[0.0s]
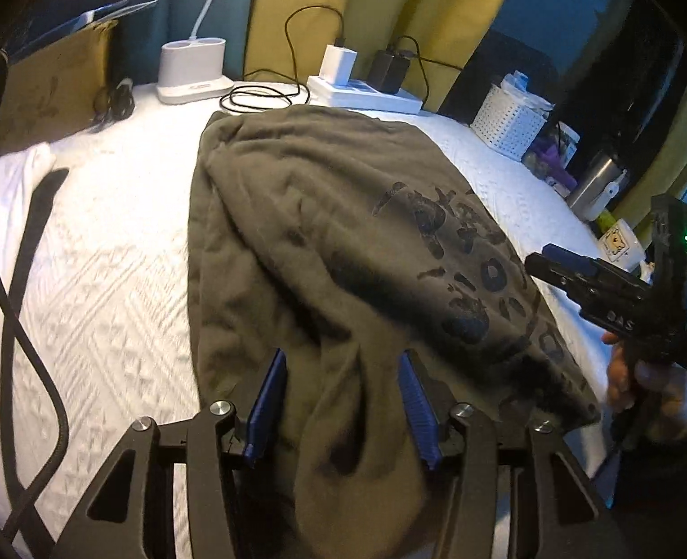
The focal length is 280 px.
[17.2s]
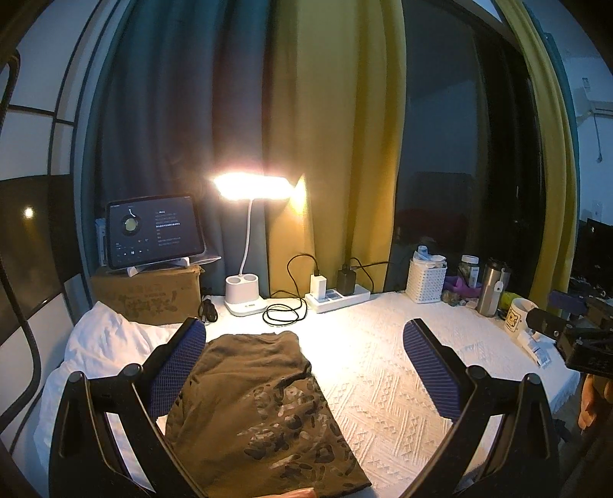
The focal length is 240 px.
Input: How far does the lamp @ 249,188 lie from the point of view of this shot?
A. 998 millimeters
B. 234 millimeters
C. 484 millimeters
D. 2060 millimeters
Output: C. 484 millimeters
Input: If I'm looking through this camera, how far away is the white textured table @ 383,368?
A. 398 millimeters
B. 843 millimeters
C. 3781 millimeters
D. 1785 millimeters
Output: A. 398 millimeters
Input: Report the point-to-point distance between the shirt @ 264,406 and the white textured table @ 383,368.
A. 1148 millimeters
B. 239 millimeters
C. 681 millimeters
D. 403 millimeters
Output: B. 239 millimeters
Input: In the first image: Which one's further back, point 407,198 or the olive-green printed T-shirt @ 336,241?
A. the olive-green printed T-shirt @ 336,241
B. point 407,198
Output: B. point 407,198
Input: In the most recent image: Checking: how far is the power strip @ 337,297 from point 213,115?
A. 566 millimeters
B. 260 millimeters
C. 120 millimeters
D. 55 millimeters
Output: A. 566 millimeters
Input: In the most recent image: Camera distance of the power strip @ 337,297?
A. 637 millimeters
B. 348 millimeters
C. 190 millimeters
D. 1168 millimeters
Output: A. 637 millimeters
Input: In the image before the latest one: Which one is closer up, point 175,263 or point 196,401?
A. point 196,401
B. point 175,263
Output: A. point 196,401
